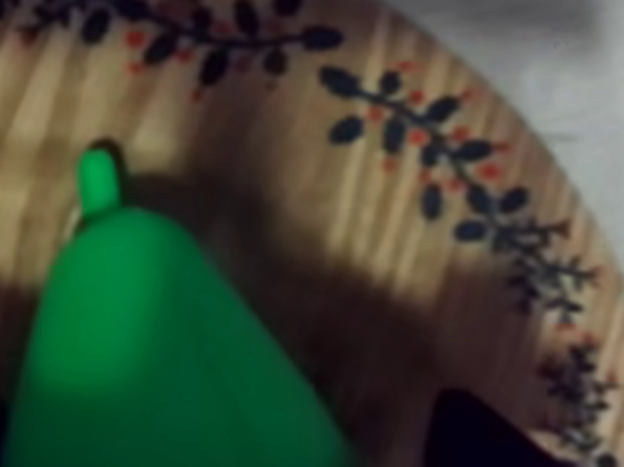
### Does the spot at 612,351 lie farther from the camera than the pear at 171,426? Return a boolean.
True

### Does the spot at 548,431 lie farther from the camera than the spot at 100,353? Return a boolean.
True

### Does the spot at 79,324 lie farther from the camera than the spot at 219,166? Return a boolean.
False

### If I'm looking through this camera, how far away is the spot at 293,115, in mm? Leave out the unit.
138

